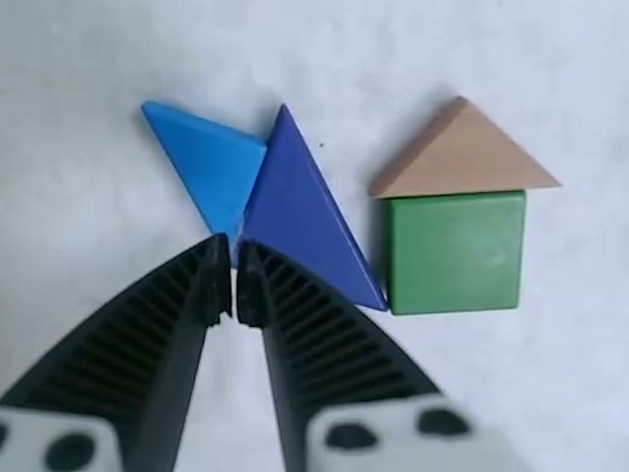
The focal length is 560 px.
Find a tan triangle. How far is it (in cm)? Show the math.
Pixel: (461, 155)
Opposite edges: (459, 98), (465, 192)
Size in the image = √((465 − 459)² + (192 − 98)²) = 94 px
True size ≈ 2.4 cm
Depth = focal length × true size ÷ size in the image = 560 × 2.4 ÷ 94 = 14.3 cm
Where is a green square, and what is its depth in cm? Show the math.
Pixel: (456, 245)
Opposite edges: (389, 256), (521, 249)
Size in the image = √((521 − 389)² + (256 − 249)²) = 132 px
True size ≈ 3.5 cm
Depth = focal length × true size ÷ size in the image = 560 × 3.5 ÷ 132 = 14.8 cm
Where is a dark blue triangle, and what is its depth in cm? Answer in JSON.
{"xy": [292, 217], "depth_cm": 14.7}
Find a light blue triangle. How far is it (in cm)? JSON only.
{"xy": [216, 159], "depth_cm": 14.3}
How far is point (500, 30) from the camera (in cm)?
14.0
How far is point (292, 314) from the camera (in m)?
0.10
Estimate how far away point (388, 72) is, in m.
0.14
